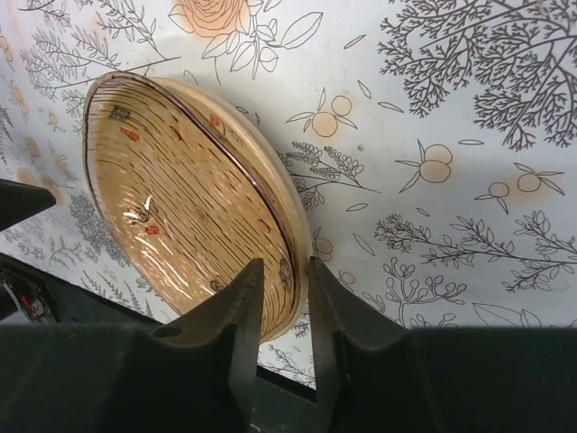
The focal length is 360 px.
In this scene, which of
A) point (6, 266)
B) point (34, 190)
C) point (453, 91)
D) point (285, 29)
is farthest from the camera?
point (6, 266)

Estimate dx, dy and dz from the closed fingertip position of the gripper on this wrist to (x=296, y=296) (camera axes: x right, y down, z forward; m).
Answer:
(0.005, 0.015, 0.010)

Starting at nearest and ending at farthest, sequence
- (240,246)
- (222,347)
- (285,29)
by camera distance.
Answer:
(222,347) < (285,29) < (240,246)

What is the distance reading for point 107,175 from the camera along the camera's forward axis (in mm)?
208

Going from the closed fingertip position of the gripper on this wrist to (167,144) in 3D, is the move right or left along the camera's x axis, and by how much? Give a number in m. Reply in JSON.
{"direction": "left", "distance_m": 0.060}

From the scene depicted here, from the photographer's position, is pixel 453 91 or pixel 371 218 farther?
pixel 371 218

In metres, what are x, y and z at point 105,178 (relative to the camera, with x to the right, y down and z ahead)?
(-0.109, -0.025, 0.210)

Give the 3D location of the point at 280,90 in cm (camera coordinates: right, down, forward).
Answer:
(-0.3, -5.5, 15.1)

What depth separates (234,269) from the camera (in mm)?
199

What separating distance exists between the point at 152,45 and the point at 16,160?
0.773 feet

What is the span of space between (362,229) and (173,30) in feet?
0.422

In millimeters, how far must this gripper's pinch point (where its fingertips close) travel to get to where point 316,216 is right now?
33

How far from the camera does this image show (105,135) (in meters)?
0.190

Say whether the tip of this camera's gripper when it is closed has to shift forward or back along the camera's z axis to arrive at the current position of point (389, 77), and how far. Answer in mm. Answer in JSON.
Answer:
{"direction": "back", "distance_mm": 23}

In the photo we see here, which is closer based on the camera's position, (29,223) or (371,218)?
(371,218)

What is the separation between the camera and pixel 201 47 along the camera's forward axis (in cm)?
16.2

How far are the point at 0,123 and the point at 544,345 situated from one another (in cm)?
39.9

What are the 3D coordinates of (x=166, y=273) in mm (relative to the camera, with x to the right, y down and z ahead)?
(-80, 35, 231)

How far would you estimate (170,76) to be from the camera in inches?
7.06

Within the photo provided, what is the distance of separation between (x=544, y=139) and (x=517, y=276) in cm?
5.2

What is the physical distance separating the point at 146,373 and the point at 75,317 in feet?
1.592

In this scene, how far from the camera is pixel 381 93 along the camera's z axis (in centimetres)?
13.0

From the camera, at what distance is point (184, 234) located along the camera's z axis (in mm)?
210

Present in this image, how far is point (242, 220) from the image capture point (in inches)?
6.97

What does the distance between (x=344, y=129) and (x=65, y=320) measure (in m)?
0.485

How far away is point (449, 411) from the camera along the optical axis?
2.9 cm

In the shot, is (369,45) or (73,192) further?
(73,192)
